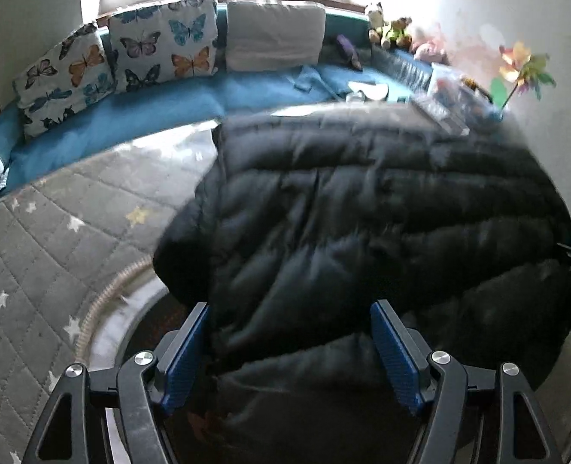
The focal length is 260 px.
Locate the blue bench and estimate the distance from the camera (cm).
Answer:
[127,120], 92.6 cm

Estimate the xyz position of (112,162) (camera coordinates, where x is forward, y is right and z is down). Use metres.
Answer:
(0.311, -0.249, -0.100)

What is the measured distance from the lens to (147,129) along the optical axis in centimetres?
89.3

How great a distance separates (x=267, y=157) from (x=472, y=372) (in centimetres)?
17.2

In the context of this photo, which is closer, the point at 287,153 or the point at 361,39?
the point at 287,153

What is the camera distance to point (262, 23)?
1.154 m

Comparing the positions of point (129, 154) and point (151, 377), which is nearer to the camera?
point (151, 377)

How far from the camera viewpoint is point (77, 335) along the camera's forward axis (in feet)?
0.576

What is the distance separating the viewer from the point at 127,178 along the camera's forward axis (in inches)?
11.53

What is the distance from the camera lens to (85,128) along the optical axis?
2.900ft

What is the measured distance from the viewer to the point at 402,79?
4.510 feet

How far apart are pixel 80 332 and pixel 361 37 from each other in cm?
207.0

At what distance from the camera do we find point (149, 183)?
0.954 ft

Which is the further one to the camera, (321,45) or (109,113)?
(321,45)

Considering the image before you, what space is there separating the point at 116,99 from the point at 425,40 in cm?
190.9

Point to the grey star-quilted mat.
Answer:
[33,262]

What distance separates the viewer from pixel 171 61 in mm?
1117

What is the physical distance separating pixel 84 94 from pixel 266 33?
108.4 cm

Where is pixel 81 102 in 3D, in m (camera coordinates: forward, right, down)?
(0.984, -1.112, -0.703)
